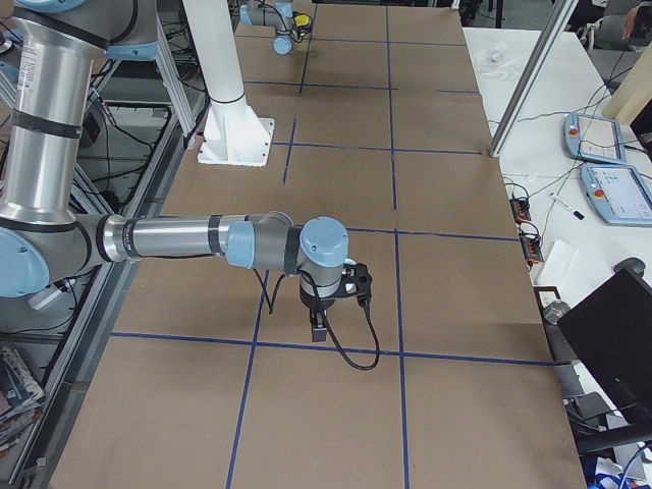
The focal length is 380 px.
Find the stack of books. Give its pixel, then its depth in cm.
(21, 395), 152.5 cm
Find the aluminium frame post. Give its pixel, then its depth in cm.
(559, 18), 101.7 cm
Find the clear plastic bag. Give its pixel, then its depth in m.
(497, 63), 1.952 m
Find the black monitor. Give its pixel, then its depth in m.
(612, 328), 0.821 m
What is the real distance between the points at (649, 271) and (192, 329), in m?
1.489
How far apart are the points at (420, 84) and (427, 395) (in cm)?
136.1
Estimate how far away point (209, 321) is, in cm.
106.0
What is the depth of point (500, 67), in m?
1.926
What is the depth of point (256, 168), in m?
1.405
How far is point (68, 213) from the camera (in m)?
0.622
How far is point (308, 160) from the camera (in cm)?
143.8
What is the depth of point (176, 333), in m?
1.040
